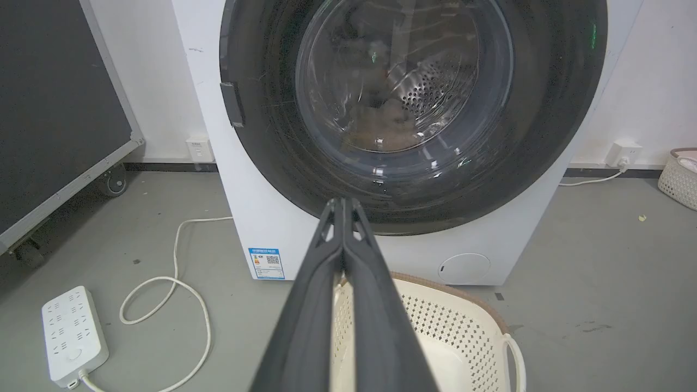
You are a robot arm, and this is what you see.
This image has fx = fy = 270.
<question>dist the point near [55, 136] to the cream perforated basket near [489, 322]?</question>
<answer>119.1 cm</answer>
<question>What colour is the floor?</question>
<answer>The floor is grey.</answer>
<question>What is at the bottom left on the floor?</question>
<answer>A power strip</answer>
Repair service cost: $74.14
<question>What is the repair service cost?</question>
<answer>The repair service cost is $74.14.</answer>
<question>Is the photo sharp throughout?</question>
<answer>No, it looks slightly soft and hazy, especially the gripper close to the camera.</answer>
